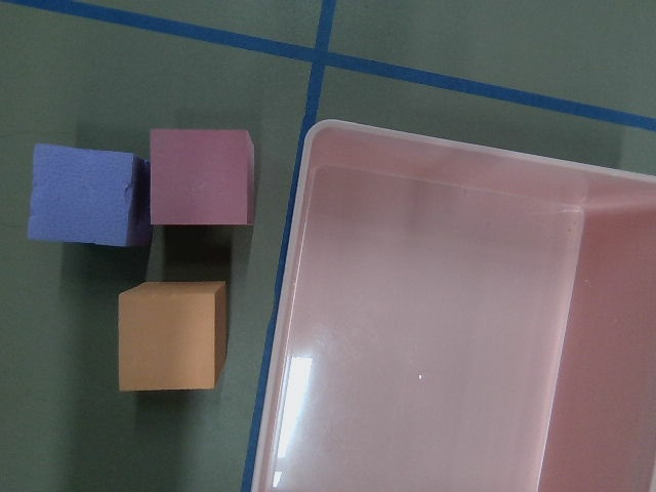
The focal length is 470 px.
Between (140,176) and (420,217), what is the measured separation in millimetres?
204

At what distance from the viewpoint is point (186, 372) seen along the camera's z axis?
0.987 ft

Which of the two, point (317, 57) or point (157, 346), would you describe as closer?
point (157, 346)

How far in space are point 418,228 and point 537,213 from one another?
9.7 cm

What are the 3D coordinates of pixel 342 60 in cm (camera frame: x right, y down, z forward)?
(1.1, -13.9, 35.9)

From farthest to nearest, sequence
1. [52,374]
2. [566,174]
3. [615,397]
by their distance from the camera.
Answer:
[52,374] → [615,397] → [566,174]

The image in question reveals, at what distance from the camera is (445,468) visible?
37.9 centimetres

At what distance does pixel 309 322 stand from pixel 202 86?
194 millimetres

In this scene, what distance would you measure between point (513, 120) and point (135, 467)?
397 millimetres

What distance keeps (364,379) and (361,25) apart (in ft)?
0.894

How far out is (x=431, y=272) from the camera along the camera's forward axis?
370 millimetres

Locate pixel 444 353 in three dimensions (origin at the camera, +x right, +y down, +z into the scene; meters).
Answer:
(0.092, 0.086, 0.374)

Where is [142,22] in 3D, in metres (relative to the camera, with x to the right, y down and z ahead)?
(-0.135, -0.162, 0.345)

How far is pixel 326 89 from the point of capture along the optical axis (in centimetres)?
35.9

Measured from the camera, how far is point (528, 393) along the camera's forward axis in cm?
38.2

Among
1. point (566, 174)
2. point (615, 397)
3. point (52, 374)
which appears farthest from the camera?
point (52, 374)

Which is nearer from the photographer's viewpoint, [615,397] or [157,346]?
[157,346]

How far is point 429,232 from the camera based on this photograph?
369 mm

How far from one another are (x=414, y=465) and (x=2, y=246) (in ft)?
1.163

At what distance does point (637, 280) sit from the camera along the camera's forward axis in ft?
1.060

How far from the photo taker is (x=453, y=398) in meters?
0.377

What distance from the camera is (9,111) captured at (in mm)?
339

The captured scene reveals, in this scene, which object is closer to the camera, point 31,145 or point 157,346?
point 157,346
